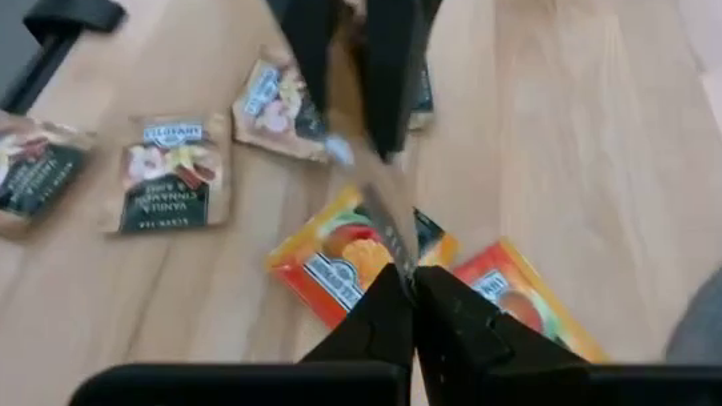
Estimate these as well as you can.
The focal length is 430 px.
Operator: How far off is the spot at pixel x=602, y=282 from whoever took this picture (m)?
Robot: 0.212 meters
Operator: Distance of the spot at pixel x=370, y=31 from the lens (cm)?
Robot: 9.4 centimeters
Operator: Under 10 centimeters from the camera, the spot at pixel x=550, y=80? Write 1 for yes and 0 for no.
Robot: 0
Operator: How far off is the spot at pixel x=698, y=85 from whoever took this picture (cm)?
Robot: 28.2 centimeters
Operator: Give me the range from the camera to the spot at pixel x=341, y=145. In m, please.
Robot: 0.097 meters
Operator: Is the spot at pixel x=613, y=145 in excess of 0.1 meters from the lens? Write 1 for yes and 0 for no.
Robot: 1
